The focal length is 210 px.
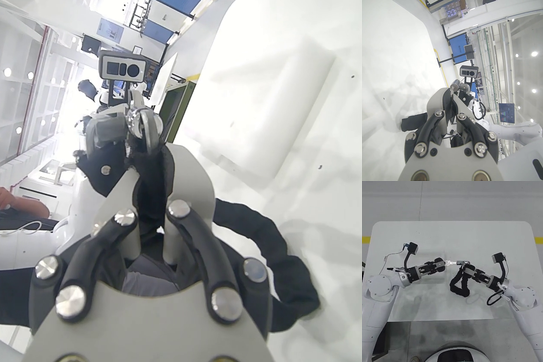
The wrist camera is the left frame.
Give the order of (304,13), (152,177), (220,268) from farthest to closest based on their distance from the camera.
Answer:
(304,13) → (152,177) → (220,268)

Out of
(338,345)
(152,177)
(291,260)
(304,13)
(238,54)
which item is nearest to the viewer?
(152,177)

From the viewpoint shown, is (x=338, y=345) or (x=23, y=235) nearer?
(x=338, y=345)

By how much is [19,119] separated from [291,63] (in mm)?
6654

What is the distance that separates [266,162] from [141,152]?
0.632ft

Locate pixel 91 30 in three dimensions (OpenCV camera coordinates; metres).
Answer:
(-1.918, -3.302, 3.977)

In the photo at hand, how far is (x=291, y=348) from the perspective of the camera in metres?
0.201

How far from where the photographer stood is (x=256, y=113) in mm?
312

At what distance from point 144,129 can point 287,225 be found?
204 mm

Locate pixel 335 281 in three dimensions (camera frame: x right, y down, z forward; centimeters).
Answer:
(12.8, 8.4, 18.7)

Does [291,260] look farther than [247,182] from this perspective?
No

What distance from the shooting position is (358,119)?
20.2 centimetres

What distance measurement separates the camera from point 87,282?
61 mm

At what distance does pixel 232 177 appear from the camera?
13.72 inches

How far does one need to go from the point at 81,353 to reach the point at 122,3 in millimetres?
6945

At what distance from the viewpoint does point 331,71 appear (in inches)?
9.32

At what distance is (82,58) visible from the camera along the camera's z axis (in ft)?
17.093

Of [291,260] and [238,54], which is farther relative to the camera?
[238,54]

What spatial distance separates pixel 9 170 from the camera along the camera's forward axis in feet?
15.745

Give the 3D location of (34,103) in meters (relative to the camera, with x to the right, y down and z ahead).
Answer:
(-4.132, -2.165, 5.106)

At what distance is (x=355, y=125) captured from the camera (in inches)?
8.02

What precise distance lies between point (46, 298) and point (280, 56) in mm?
309

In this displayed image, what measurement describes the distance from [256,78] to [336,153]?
18.1 cm
